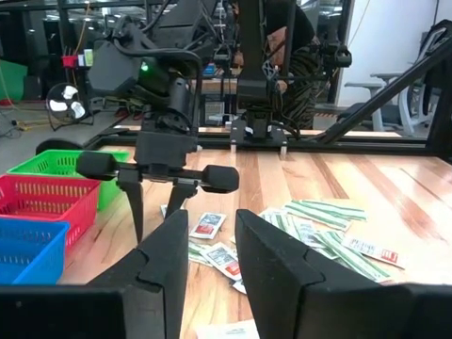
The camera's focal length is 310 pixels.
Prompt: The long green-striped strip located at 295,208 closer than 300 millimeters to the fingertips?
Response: Nope

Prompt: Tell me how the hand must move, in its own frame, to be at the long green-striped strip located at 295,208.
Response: Right: 146 millimeters, then down: 142 millimeters, then forward: 297 millimeters

